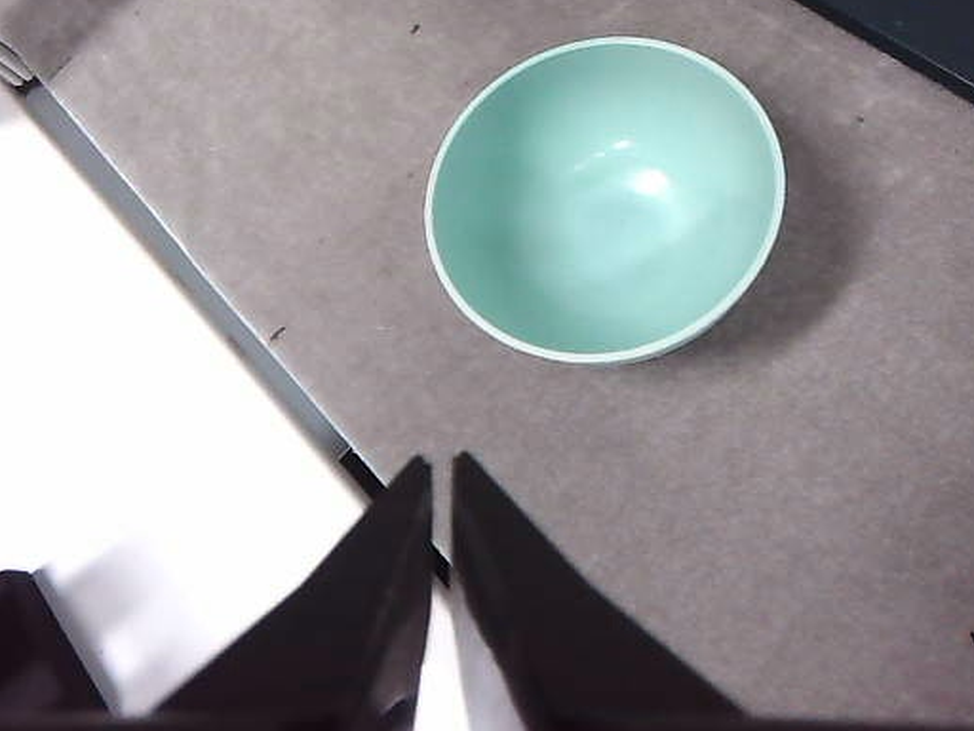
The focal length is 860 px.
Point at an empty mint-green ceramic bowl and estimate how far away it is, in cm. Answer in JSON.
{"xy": [609, 198], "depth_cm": 34.4}
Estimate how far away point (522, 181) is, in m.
0.343
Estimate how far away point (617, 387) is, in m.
0.321
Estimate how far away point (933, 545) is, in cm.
27.1
